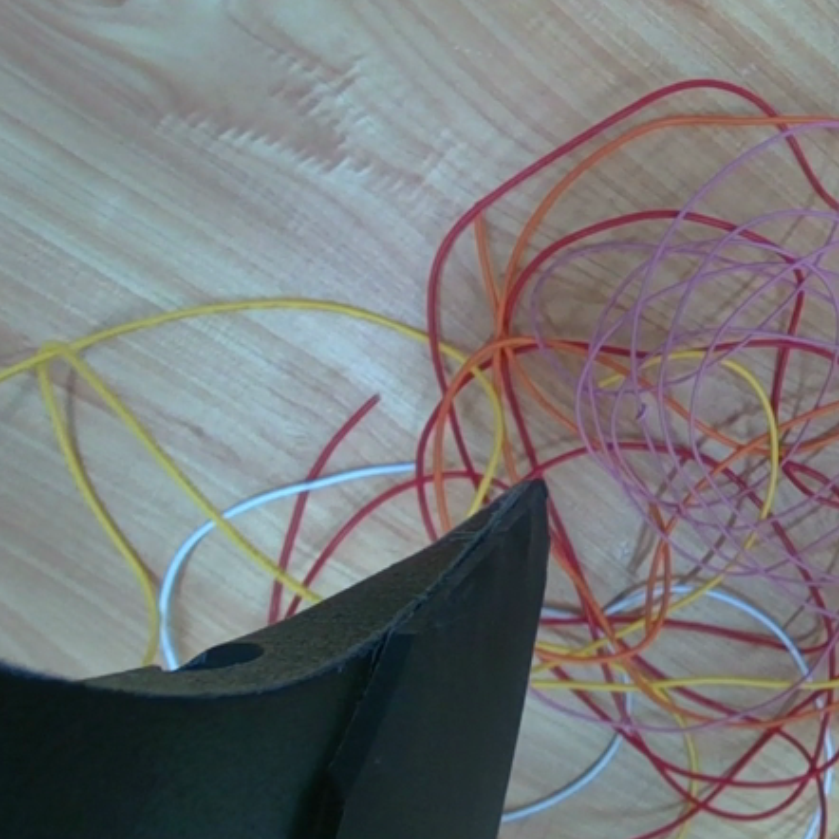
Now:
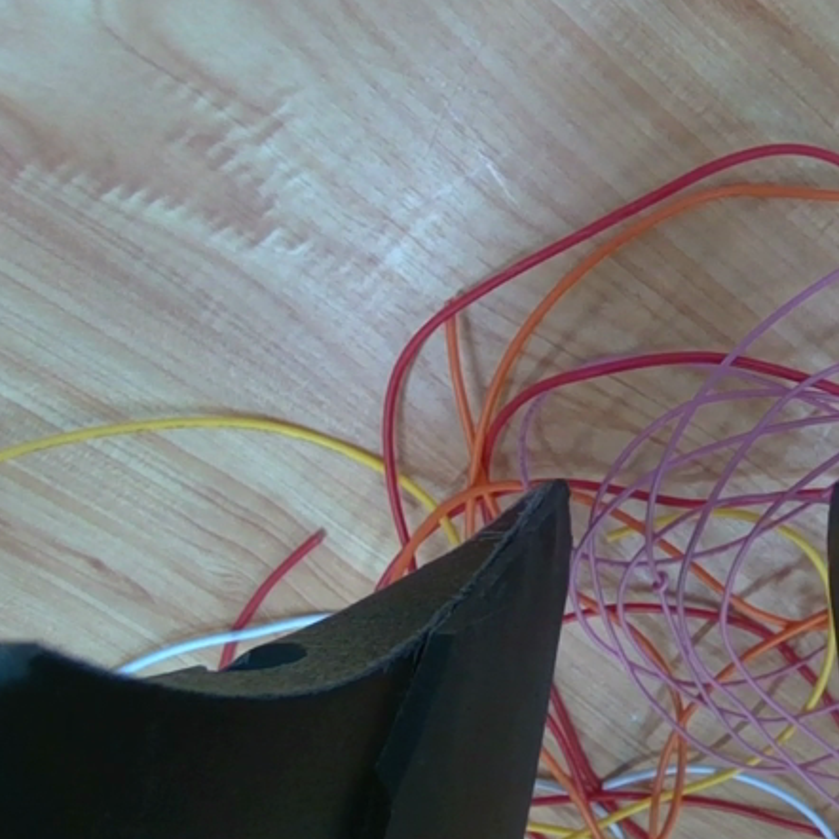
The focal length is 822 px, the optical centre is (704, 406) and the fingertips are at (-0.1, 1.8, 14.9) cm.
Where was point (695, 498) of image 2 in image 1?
[663, 351]
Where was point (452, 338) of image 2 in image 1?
[477, 237]
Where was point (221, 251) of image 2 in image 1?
[305, 175]
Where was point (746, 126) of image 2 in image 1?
[680, 75]
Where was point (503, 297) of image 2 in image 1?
[512, 202]
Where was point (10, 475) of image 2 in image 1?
[134, 358]
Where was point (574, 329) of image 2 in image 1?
[565, 226]
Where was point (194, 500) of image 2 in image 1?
[277, 373]
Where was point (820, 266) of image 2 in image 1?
[740, 175]
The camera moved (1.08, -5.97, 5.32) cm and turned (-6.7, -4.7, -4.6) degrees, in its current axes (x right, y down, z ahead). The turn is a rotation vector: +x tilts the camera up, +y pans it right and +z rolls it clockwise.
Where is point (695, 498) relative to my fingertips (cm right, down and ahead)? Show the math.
Same point in image 1: (663, 351)
Lens distortion: small
Without the rotation = (663, 351) rotated by (6.7, 4.7, 4.6) degrees = (739, 253)
Disparity in y = 253 - 498 = -245 px
Pixels from centre = 253 - 406 = -153 px
Depth = (focal length * move down - pixels from centre * move ahead) / disparity = (822 * (-5.97) - (-153) * 5.32) / (-245) = (-4907.34 - (-813.96)) / (-245) = -4093.38 / (-245) = 16.7 cm
Right of the camera = (x - centre x) * depth / focal length = (695 - 704) * 16.7 / 822 = -0.2 cm
Down from the camera = (y - centre y) * depth / focal length = (498 - 406) * 16.7 / 822 = 1.9 cm
From the fingertips = (right, down, depth) - fingertips = (-0.2, 1.9, 16.7) - (-0.1, 1.8, 14.9) = (-0.1, 0.1, 1.8) cm
Between the fingers? maybe
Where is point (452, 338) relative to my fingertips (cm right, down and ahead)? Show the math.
Same point in image 1: (477, 237)
Lens distortion: small
Without the rotation = (477, 237) rotated by (6.7, 4.7, 4.6) degrees = (560, 123)
Disparity in y = 123 - 338 = -215 px
Pixels from centre = 123 - 406 = -283 px
Depth = (focal length * move down - pixels from centre * move ahead) / disparity = (822 * (-5.97) - (-283) * 5.32) / (-215) = (-4907.34 - (-1505.56)) / (-215) = -3401.78 / (-215) = 15.8 cm
Right of the camera = (x - centre x) * depth / focal length = (452 - 704) * 15.8 / 822 = -4.8 cm
Down from the camera = (y - centre y) * depth / focal length = (338 - 406) * 15.8 / 822 = -1.3 cm
From the fingertips = (right, down, depth) - fingertips = (-4.8, -1.3, 15.8) - (-0.1, 1.8, 14.9) = (-4.7, -3.1, 0.9) cm
Between the fingers? no
